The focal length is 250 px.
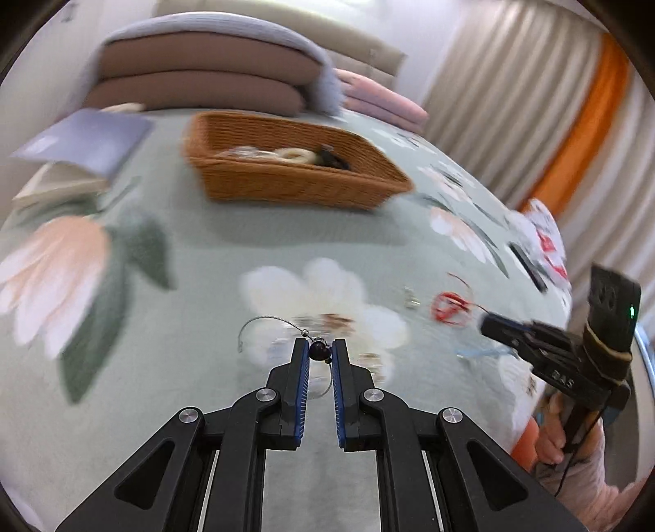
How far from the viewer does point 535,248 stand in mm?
563

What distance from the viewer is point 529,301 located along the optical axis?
383 mm

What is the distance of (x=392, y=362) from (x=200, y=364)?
0.470ft

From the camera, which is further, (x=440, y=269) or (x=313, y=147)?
(x=313, y=147)

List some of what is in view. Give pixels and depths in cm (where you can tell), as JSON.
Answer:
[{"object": "thin silver necklace", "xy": [263, 316]}, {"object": "wicker basket", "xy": [287, 184], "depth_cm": 24.8}]

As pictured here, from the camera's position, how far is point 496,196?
4.762 ft

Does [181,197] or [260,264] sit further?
[181,197]

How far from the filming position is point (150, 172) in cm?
24.4

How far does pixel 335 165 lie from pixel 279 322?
0.209m

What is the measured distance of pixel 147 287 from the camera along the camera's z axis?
0.518ft

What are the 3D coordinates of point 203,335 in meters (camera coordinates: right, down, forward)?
(-0.080, 0.037, 0.154)

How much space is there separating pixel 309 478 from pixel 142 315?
0.501 feet

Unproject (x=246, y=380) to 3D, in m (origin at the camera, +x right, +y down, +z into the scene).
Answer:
(-0.048, 0.063, 0.145)

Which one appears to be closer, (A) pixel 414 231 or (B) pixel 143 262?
(B) pixel 143 262

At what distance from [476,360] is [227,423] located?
255mm

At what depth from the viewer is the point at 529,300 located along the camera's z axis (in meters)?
0.387

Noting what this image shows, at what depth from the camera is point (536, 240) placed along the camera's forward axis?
584 millimetres

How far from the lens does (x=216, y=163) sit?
0.612 ft
